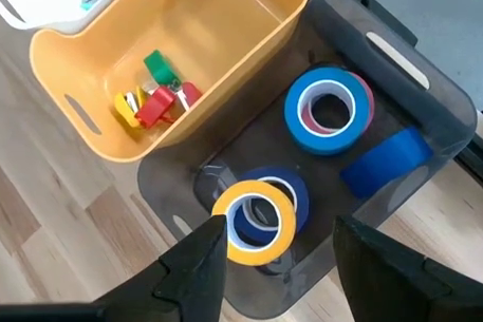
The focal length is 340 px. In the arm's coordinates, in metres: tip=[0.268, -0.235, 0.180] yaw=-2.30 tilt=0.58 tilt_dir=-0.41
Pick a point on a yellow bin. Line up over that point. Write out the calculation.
Yellow bin: at (225, 21)
Going straight down, the gripper lands at: (309, 231)
Offset right in the image ≈ -0.073 m
Offset up in the image ≈ 0.197 m
Image right, in the arm's axes = (cos(yaw), sin(yaw)) = (cos(-2.30), sin(-2.30)) = (-0.666, -0.746)
Image up, in the arm's axes = (-sin(yaw), cos(yaw)) = (0.746, -0.666)
Move = offset right · image right + offset up · image up = -0.073 · (-0.666, -0.746) + 0.197 · (0.746, -0.666) = (0.196, -0.077) m
New position = tip + move = (0.268, -0.235) + (0.196, -0.077) = (0.464, -0.312) m
Length of the move = √(0.196² + (-0.077)²) = 0.211 m
Lined up already (within 0.02 m)? 0.211 ≥ 0.02, so no
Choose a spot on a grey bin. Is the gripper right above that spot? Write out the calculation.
Grey bin: at (437, 106)
Going straight down, the gripper lands at: (309, 231)
Offset right in the image ≈ 0.091 m
Offset up in the image ≈ 0.084 m
Image right, in the arm's axes = (cos(yaw), sin(yaw)) = (cos(-2.30), sin(-2.30)) = (-0.666, -0.746)
Image up, in the arm's axes = (-sin(yaw), cos(yaw)) = (0.746, -0.666)
Move = offset right · image right + offset up · image up = 0.091 · (-0.666, -0.746) + 0.084 · (0.746, -0.666) = (0.002, -0.124) m
New position = tip + move = (0.268, -0.235) + (0.002, -0.124) = (0.270, -0.359) m
Length of the move = √(0.002² + (-0.124)²) = 0.124 m
Lined up (within 0.02 m)? 0.124 ≥ 0.02, so no
